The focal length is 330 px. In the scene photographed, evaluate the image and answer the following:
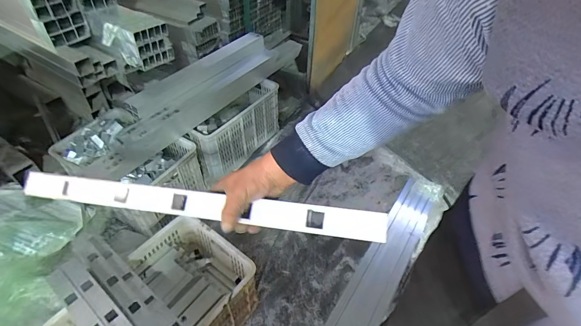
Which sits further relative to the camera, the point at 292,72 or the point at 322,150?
the point at 292,72

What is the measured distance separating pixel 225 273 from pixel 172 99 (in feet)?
2.345

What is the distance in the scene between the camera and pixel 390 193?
1.541 meters

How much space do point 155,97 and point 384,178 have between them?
106.9cm

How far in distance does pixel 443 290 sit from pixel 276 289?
78.4 cm

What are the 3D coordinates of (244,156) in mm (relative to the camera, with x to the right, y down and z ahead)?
(-228, -34, 1622)

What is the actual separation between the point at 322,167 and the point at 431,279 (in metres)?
0.275

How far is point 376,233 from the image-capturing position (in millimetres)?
447

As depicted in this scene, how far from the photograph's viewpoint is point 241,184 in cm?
48.3

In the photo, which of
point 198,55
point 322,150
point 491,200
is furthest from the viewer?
point 198,55

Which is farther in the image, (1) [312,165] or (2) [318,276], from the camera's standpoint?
(2) [318,276]

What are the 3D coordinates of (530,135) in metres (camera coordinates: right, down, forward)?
(0.165, -0.019, 0.225)

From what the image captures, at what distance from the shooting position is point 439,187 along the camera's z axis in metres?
1.285

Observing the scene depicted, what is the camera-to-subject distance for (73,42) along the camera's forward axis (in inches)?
48.46

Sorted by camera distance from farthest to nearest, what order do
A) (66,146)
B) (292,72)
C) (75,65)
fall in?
(292,72)
(66,146)
(75,65)

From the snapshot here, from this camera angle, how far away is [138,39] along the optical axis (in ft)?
3.851

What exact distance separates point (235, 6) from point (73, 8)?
1.093 m

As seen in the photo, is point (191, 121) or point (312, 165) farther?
point (191, 121)

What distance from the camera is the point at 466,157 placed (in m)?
1.727

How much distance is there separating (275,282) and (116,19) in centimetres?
118.4

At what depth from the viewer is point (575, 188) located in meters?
0.198

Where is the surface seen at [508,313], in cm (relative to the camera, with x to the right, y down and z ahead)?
(23.5, 16.3, 35.3)

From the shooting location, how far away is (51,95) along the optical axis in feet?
5.765
